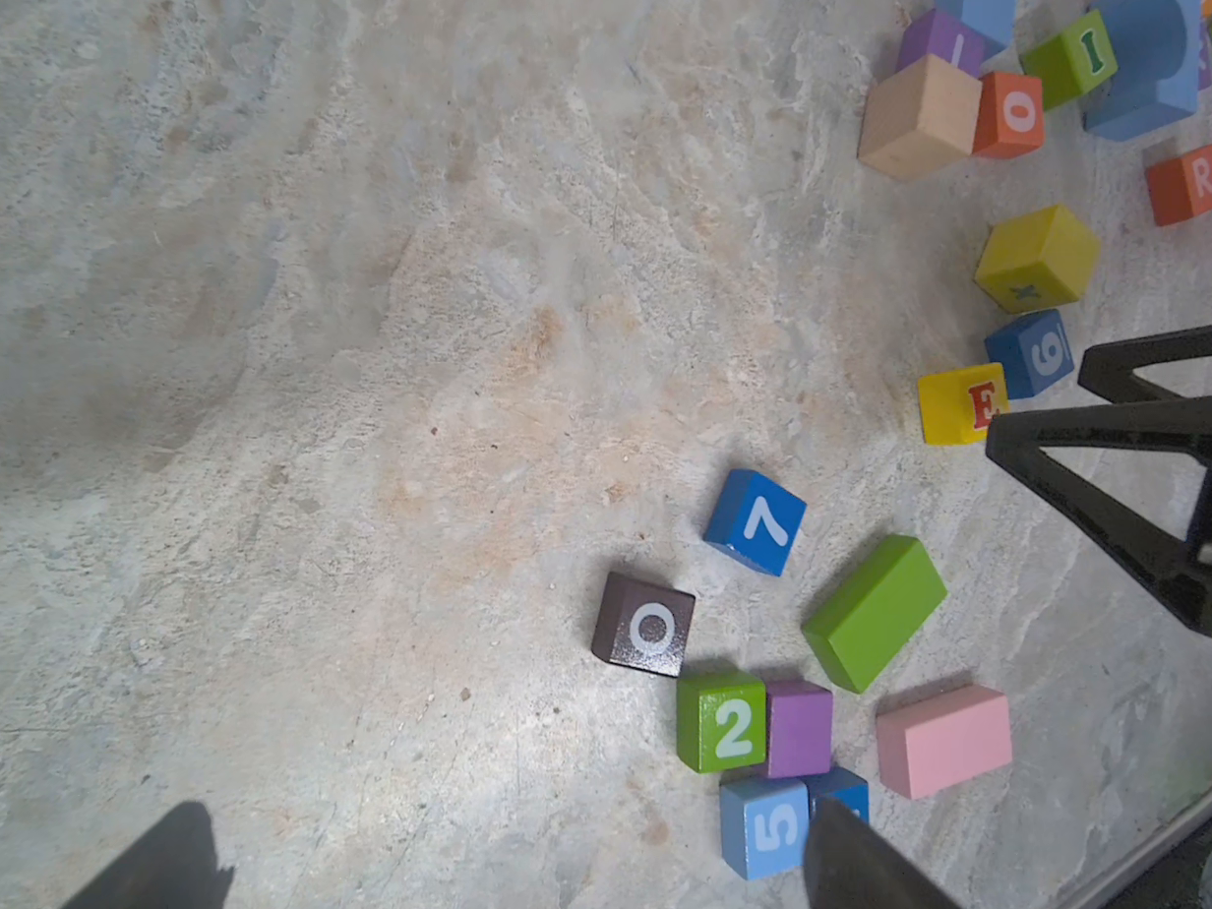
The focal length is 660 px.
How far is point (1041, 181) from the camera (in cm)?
31.8
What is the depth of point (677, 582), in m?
0.253
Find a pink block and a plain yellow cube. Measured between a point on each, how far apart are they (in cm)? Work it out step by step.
Pink block: pixel (945, 739), depth ≈ 27.7 cm
Plain yellow cube: pixel (1044, 251), depth ≈ 27.7 cm
Offset across the image ≈ 19.6 cm
Depth offset = 27.7 − 27.7 = 0.0 cm
Total distance = √(offset across the image² + depth offset²) = √(19.6² + 0.0²) = 19.6 cm
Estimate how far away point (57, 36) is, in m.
0.187
